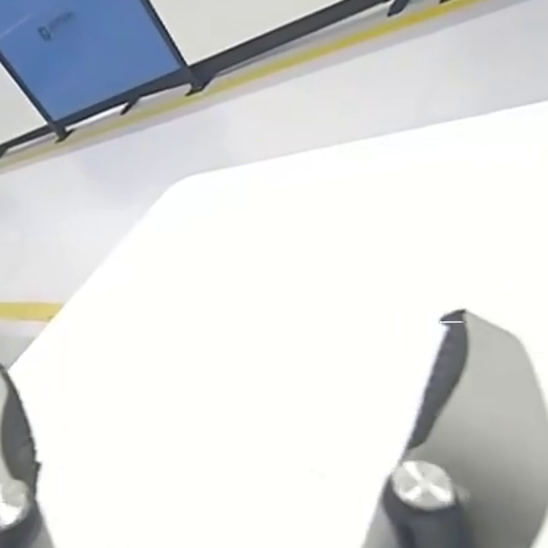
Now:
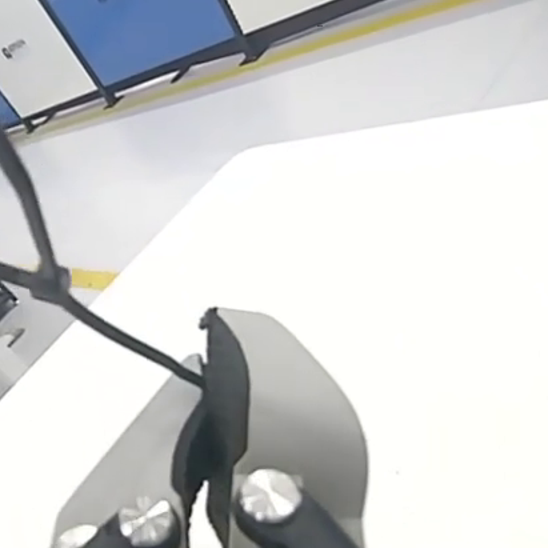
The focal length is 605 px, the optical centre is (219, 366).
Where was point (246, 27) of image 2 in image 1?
[189, 58]
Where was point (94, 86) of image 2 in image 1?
[43, 121]
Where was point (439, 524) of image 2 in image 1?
[359, 519]
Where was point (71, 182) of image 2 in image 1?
[23, 216]
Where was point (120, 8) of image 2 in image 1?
[66, 45]
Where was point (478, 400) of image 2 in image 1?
[392, 401]
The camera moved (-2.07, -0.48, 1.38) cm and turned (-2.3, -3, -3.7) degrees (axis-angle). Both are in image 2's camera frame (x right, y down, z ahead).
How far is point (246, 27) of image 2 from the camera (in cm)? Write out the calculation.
Same point in image 1: (189, 58)
Lens distortion: small
With the camera's turn undone = (189, 58) rotated by (2.3, 3, 3.7) degrees = (242, 27)
Disparity in x = 242 - 246 = -4 px, too small to triangulate
Estimated depth ≈ 285.5 cm
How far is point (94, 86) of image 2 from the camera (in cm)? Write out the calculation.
Same point in image 1: (43, 121)
Lens distortion: small
With the camera's turn undone = (43, 121) rotated by (2.3, 3, 3.7) degrees = (91, 86)
Disparity in x = 91 - 94 = -3 px, too small to triangulate
Estimated depth ≈ 370.7 cm
